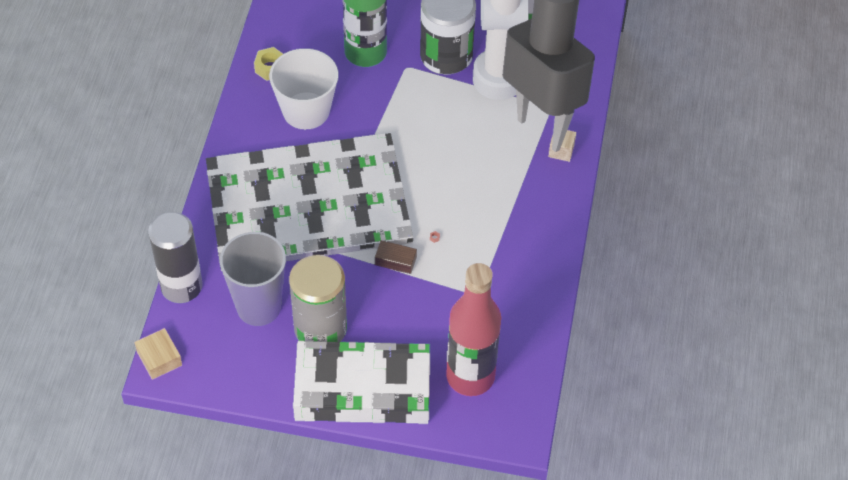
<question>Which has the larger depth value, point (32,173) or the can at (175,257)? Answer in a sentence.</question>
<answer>Point (32,173) is the farther one.</answer>
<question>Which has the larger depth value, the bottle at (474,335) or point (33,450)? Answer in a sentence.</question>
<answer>Point (33,450) is the farther one.</answer>
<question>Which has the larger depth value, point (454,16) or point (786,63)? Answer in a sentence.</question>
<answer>Point (786,63) is the farther one.</answer>
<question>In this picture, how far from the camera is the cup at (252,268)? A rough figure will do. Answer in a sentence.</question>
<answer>It's roughly 207 cm from the lens.</answer>
